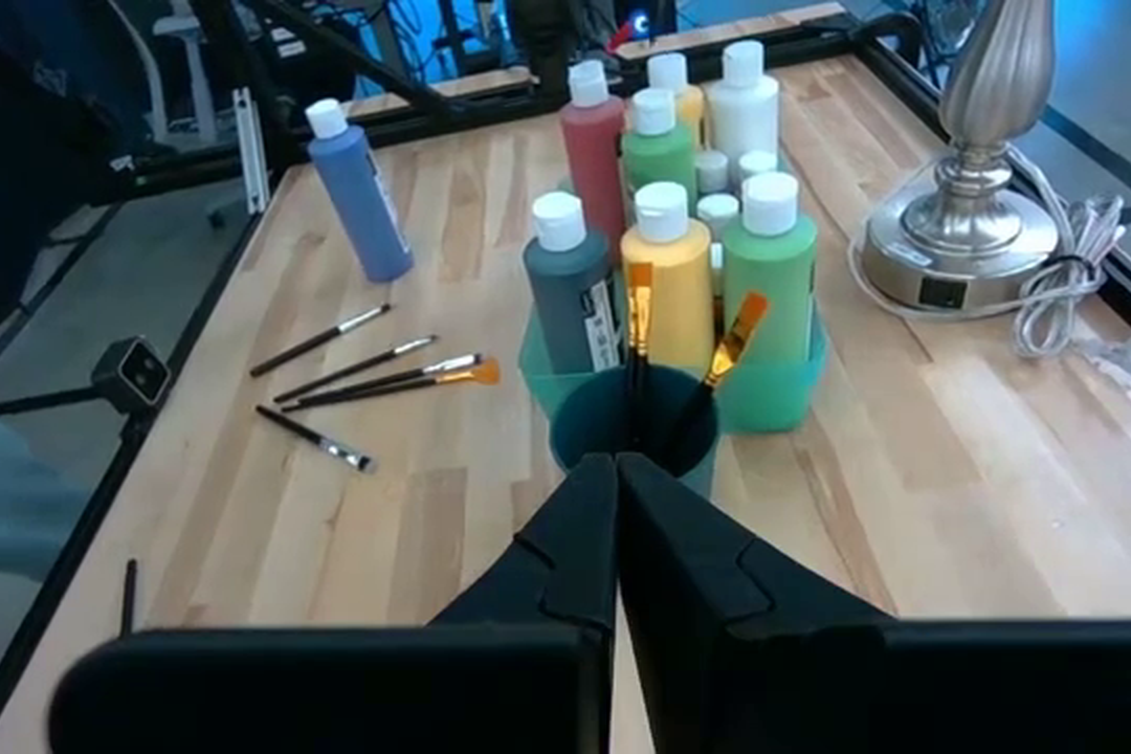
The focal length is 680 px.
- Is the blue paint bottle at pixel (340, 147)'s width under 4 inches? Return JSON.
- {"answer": true}
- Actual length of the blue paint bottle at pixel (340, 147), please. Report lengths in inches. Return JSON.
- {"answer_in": 6.5}
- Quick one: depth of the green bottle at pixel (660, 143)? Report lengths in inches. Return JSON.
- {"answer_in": 17.6}
